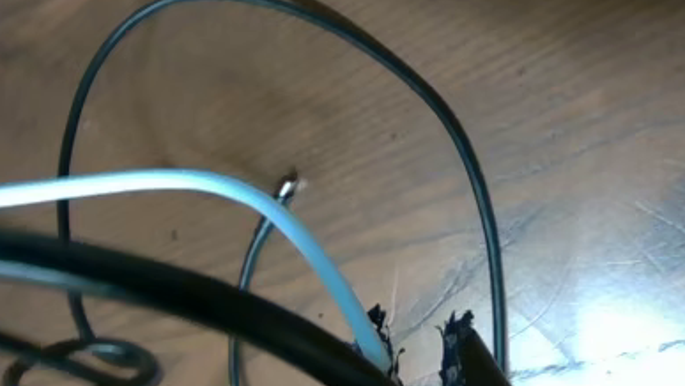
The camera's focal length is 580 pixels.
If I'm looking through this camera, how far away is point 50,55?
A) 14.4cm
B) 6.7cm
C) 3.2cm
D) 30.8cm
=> D
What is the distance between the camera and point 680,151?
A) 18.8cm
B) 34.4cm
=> A
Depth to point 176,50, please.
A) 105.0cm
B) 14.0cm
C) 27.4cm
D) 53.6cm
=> C
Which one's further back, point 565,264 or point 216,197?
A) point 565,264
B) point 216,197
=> B
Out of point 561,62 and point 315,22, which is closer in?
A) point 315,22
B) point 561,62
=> B
